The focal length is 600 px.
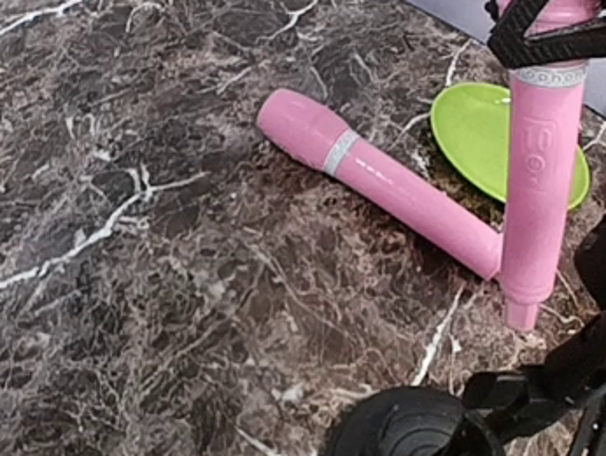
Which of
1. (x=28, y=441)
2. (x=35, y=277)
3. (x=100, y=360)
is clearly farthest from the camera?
(x=35, y=277)

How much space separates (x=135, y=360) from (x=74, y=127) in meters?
0.199

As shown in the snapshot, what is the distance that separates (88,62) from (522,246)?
0.379m

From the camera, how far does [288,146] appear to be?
427mm

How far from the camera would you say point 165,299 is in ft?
1.167

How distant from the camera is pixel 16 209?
1.224 ft

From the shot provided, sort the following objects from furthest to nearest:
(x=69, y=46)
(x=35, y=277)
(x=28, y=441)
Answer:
(x=69, y=46) > (x=35, y=277) > (x=28, y=441)

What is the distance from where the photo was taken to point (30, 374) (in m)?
0.308

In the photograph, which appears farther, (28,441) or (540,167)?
(28,441)

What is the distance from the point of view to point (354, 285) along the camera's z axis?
0.390 m

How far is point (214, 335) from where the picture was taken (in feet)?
1.142

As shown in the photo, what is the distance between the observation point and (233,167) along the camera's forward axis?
43.2cm

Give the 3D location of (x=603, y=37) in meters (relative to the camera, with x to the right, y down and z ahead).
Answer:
(0.113, -0.072, 0.200)

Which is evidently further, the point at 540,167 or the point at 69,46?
the point at 69,46

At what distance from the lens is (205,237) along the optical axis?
0.389m

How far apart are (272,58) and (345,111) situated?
0.086 meters

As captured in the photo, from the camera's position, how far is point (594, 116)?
1.905 feet

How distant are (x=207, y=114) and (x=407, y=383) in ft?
0.826

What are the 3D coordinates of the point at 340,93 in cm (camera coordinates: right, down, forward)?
(3.3, -11.5, 50.9)

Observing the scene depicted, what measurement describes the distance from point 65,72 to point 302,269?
10.34 inches

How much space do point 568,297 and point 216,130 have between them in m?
0.294

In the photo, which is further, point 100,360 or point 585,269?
point 100,360

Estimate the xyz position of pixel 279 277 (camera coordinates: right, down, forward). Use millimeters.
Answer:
(-15, 32, 381)
